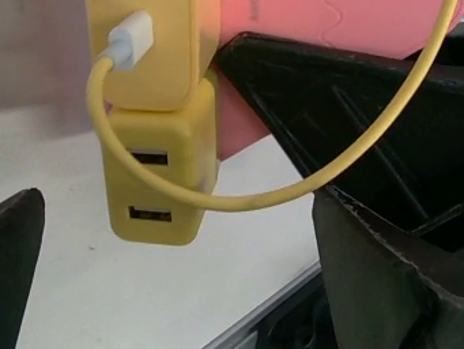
- the cabled yellow plug at (159, 22) along-axis distance ahead of gripper (cm): 2
